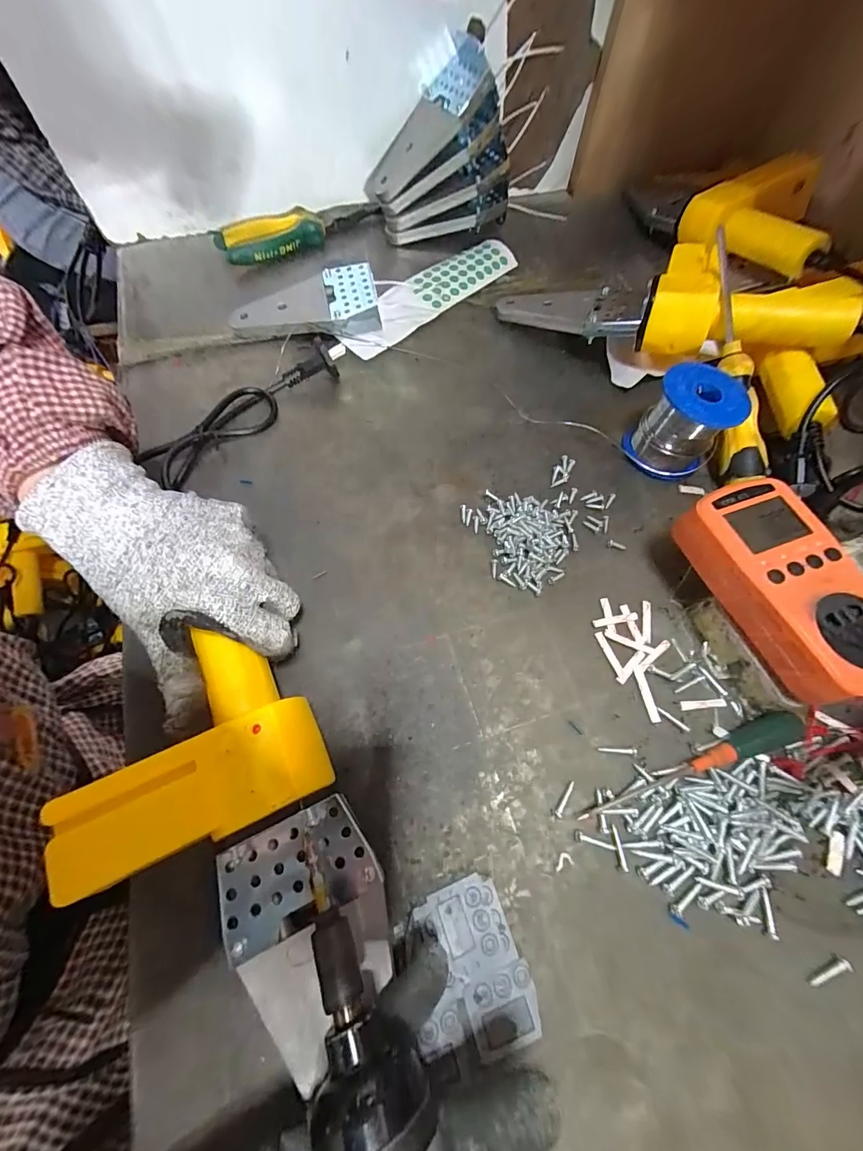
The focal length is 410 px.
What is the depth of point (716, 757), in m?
0.228
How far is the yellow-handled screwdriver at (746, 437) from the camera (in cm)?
33.0
